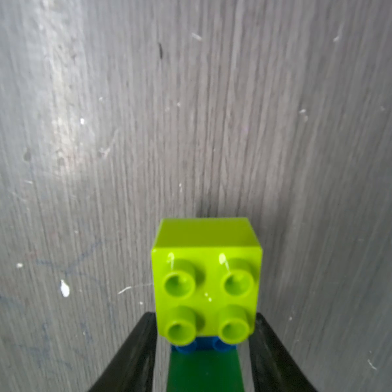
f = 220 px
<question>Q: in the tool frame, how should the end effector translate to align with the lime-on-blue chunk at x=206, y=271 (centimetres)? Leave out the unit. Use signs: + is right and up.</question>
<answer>(-0.1, 4.1)</answer>
